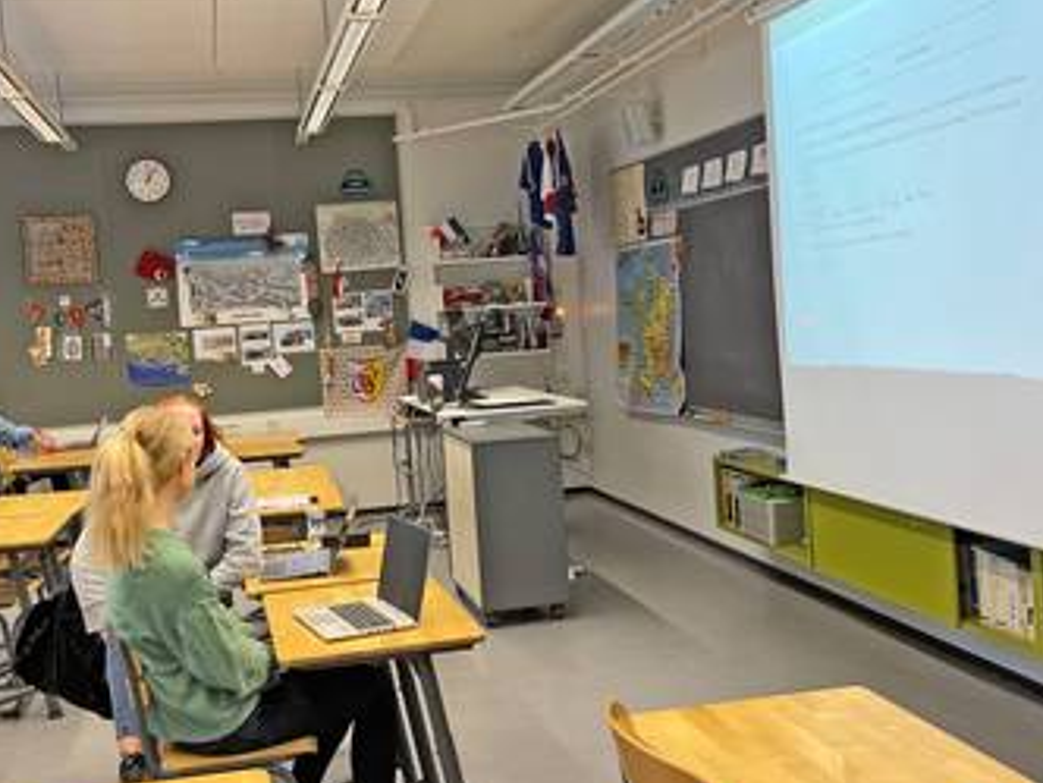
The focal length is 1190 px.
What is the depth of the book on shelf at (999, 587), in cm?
394.5
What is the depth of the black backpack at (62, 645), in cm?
316.2
